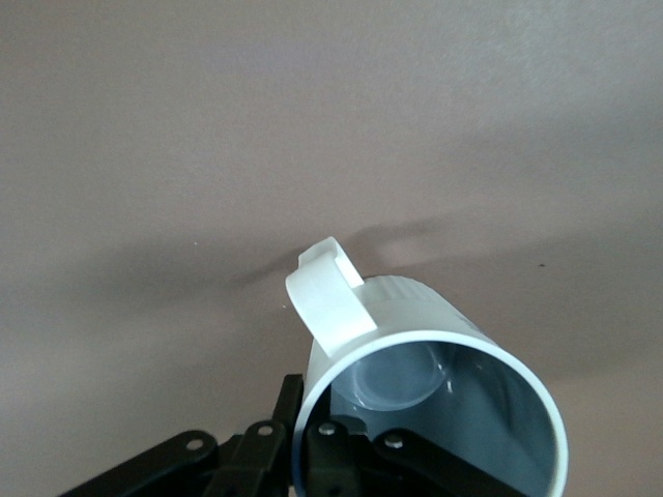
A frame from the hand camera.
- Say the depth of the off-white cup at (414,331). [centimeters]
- Approx. 11.9 cm.
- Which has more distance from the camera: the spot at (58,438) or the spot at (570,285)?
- The spot at (58,438).
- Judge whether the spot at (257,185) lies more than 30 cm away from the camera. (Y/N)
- N.
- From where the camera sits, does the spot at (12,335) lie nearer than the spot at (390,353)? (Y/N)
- N.
